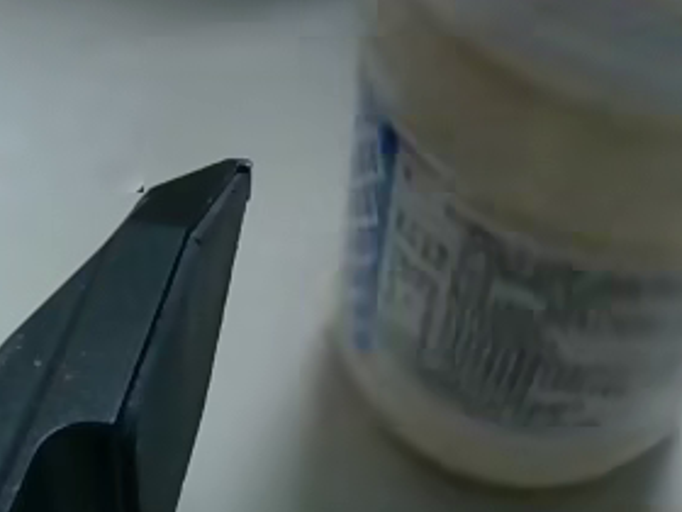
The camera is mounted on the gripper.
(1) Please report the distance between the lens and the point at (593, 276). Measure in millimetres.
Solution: About 98 millimetres.
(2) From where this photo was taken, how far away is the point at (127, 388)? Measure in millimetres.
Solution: Approximately 74 millimetres.
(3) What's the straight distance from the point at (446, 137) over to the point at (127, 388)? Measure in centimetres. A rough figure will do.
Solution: Roughly 4 centimetres.
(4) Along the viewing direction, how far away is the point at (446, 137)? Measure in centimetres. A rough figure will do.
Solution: Somewhere near 9 centimetres.
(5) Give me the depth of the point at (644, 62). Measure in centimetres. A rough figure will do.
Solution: Estimated at 7 centimetres.
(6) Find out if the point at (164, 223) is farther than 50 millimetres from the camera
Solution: Yes.
